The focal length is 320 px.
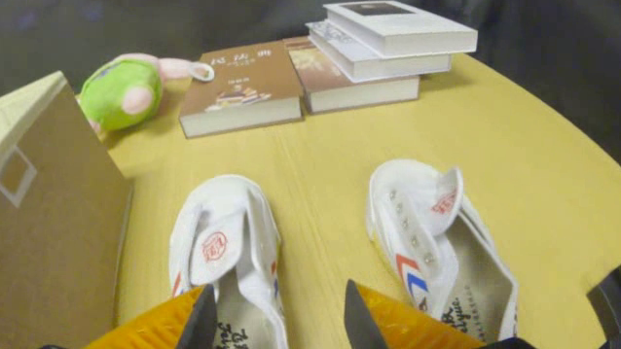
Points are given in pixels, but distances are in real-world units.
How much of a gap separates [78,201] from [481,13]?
1.089m

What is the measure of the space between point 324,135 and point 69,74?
2.573 ft

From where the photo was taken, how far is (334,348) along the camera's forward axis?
20.6cm

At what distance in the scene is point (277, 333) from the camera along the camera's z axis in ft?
0.548

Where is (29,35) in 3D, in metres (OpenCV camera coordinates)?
(-0.760, -0.439, 0.529)

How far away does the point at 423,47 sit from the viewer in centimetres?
40.6

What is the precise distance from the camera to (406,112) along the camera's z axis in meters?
0.434

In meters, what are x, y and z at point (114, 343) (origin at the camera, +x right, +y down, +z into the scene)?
(-0.067, 0.070, 0.081)

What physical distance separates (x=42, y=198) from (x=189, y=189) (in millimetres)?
183

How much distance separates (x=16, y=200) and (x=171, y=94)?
408mm

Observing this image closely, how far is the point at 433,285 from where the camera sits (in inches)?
6.94

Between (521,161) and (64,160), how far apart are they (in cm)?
50.1

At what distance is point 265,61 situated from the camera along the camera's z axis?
0.519m

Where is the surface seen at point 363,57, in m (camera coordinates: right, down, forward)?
(0.076, -0.185, 0.413)

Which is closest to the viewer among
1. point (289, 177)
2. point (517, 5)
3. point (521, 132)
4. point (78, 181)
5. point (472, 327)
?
point (472, 327)

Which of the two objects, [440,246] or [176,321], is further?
[440,246]

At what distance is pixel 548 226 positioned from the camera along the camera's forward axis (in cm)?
27.2

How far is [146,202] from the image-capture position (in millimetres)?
330

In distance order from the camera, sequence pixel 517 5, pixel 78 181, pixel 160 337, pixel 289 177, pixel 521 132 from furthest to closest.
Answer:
1. pixel 517 5
2. pixel 521 132
3. pixel 289 177
4. pixel 78 181
5. pixel 160 337

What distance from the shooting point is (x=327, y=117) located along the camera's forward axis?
432mm

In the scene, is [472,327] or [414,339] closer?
[414,339]

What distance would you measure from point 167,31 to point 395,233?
780mm
